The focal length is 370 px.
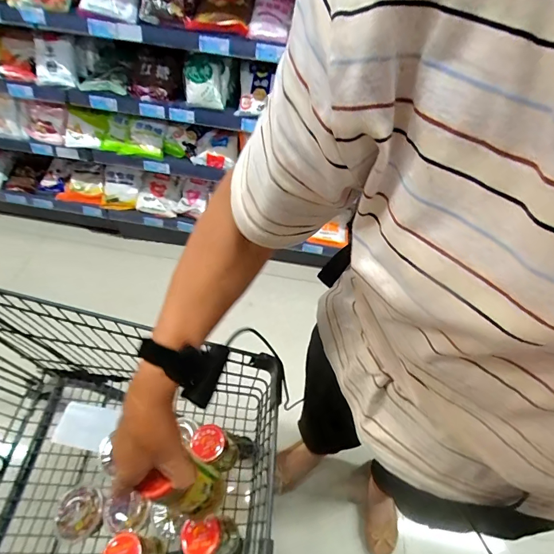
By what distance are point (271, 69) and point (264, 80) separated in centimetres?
3.6

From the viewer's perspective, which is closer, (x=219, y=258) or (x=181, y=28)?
(x=219, y=258)

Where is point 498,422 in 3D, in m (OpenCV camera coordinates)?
(0.141, 0.093, 0.233)

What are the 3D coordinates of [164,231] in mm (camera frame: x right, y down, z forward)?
(-474, -190, 1539)

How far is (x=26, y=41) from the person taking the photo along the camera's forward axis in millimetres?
1085

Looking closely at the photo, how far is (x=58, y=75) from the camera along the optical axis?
1131mm

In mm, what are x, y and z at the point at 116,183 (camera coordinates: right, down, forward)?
(-650, -378, 1482)

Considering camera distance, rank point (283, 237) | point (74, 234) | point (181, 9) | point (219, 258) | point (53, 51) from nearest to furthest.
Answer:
1. point (283, 237)
2. point (219, 258)
3. point (181, 9)
4. point (53, 51)
5. point (74, 234)

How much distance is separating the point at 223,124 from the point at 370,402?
105.2 cm

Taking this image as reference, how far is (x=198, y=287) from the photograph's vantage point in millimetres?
357

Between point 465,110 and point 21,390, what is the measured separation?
0.989m

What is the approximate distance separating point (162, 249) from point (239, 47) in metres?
0.889

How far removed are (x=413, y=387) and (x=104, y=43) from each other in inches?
49.95

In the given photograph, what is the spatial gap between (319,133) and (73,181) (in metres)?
1.592

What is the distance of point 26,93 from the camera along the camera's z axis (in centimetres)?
117.5

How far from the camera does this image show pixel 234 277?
1.224ft

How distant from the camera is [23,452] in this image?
2.631 ft

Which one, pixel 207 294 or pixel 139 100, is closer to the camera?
pixel 207 294

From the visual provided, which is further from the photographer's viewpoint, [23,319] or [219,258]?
[23,319]

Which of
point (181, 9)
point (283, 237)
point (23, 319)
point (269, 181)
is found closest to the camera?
point (269, 181)

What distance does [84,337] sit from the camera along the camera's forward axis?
706 mm

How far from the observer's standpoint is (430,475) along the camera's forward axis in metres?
0.347

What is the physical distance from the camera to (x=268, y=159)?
0.258 meters
